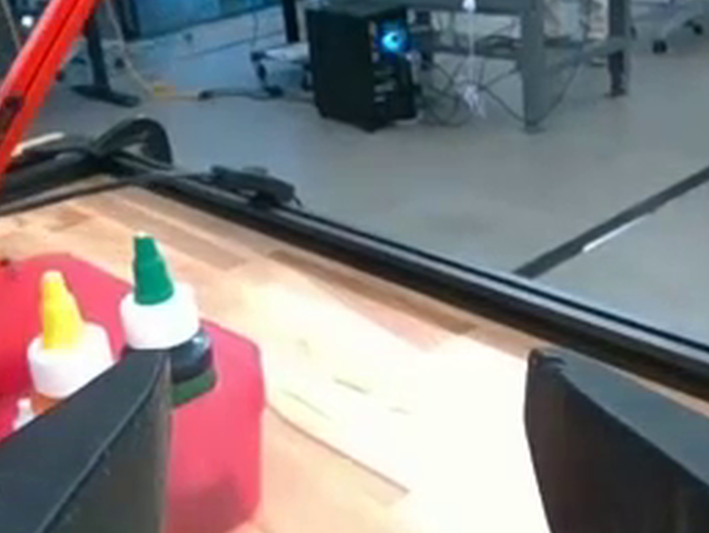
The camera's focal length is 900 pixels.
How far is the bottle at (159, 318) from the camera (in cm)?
32.1
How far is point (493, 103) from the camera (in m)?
3.60
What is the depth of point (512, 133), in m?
3.31
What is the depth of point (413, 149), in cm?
328.2
